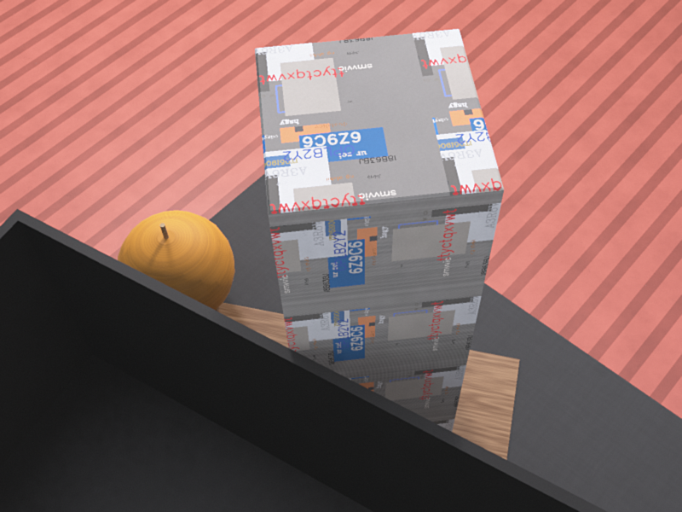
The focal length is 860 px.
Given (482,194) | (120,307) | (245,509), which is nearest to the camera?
(482,194)

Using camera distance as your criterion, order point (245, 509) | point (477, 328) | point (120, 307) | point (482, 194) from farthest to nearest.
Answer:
point (477, 328) > point (245, 509) > point (120, 307) > point (482, 194)

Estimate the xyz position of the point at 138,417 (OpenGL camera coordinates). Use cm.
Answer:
(-10.0, -8.0, -42.7)

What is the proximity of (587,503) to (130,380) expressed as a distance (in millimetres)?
246

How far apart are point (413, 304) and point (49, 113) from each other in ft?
4.740

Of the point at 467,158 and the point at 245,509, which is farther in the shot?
the point at 245,509

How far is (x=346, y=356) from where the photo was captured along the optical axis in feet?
1.072

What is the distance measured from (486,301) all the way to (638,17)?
1.436 metres

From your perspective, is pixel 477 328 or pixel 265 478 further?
pixel 477 328

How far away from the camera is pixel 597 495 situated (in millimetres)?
403

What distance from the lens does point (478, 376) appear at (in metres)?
0.438

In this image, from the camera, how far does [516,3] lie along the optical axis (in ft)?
5.709

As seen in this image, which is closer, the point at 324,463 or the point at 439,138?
the point at 439,138

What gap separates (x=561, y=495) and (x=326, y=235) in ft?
0.381

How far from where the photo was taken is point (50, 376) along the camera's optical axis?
42.0 centimetres

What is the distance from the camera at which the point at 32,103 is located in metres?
1.613

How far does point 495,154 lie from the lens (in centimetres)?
151.8

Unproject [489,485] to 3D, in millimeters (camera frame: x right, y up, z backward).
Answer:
(52, -80, -301)

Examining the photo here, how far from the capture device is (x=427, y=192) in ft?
0.824

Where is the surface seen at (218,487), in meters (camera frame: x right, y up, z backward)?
(-0.058, -0.109, -0.406)

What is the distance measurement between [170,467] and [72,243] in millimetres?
129

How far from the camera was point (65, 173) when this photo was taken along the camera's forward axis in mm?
1515

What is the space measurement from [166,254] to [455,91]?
0.196 metres
